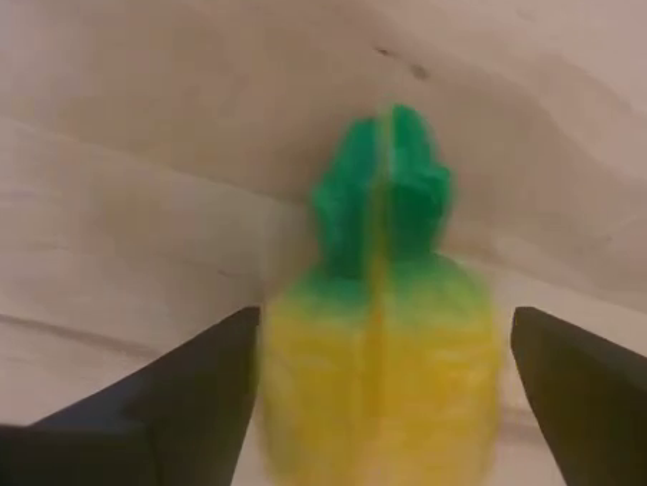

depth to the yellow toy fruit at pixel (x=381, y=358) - 85 millimetres
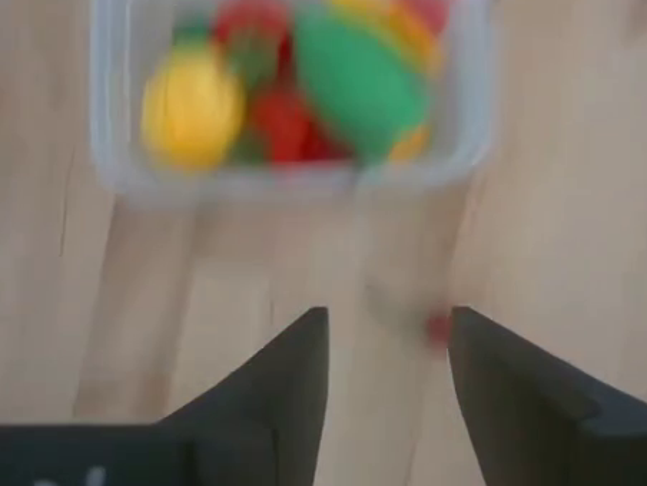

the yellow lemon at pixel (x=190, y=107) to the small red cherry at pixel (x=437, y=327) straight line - 158 millimetres
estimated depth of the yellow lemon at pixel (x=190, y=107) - 204 millimetres
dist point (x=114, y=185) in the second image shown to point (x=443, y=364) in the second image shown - 201 millimetres
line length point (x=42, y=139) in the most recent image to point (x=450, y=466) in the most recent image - 283 millimetres
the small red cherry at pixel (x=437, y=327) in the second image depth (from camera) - 236 millimetres
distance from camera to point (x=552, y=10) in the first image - 90 millimetres
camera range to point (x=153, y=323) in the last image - 255 millimetres
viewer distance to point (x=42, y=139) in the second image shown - 269 millimetres
